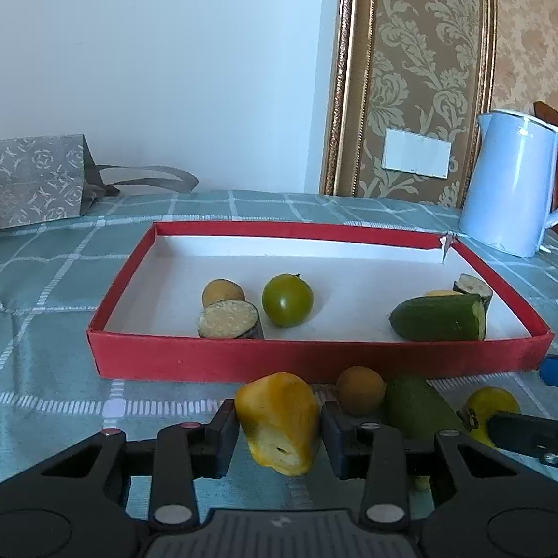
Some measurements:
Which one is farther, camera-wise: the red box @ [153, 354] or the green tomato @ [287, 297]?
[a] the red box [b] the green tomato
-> b
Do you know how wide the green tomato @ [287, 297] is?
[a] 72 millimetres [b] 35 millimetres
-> b
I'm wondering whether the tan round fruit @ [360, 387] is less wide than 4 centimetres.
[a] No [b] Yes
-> b
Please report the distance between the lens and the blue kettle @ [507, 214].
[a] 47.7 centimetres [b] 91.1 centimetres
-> a
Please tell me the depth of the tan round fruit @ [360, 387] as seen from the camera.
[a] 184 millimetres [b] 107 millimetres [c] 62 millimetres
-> a
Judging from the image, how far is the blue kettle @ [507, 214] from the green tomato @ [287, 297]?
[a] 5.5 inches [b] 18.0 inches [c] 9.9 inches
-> b
